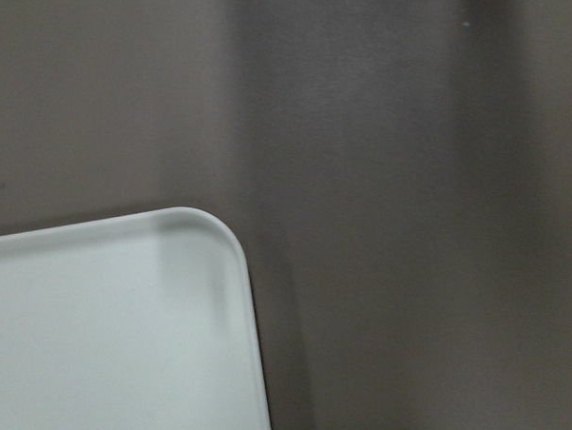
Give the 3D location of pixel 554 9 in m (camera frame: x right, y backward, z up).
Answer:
(0.136, -0.221, 0.104)

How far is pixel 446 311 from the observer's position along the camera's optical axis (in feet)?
0.721

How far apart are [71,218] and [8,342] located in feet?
0.264

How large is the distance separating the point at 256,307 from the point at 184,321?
4.0 centimetres

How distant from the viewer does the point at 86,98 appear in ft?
0.834

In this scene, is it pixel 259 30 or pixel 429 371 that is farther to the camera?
pixel 259 30

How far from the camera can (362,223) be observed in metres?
0.228

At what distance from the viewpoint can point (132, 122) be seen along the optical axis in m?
0.249

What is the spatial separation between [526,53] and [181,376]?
24.6 cm

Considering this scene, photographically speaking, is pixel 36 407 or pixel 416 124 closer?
pixel 416 124

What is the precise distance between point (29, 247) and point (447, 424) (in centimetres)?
24.6

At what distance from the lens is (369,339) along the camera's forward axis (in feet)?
0.736

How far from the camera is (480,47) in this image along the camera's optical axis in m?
0.225

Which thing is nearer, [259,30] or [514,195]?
[514,195]

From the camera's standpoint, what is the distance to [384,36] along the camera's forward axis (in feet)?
0.762

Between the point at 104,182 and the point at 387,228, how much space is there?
0.159m

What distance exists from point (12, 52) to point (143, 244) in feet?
0.467

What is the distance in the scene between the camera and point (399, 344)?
222mm

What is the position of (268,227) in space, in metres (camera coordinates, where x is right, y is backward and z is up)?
(-0.009, -0.235, -0.007)

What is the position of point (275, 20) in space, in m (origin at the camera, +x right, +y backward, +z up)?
(-0.006, -0.241, 0.106)

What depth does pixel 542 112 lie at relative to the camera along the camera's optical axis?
219 mm
